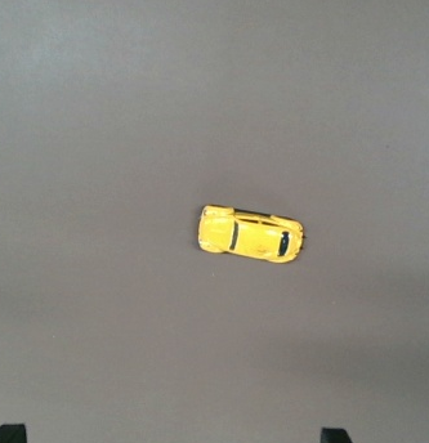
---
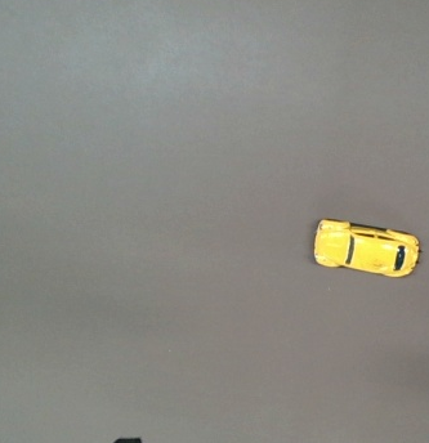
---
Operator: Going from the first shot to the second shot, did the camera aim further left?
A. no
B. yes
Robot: B.
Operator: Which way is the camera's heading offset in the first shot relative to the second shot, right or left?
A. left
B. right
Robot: B.
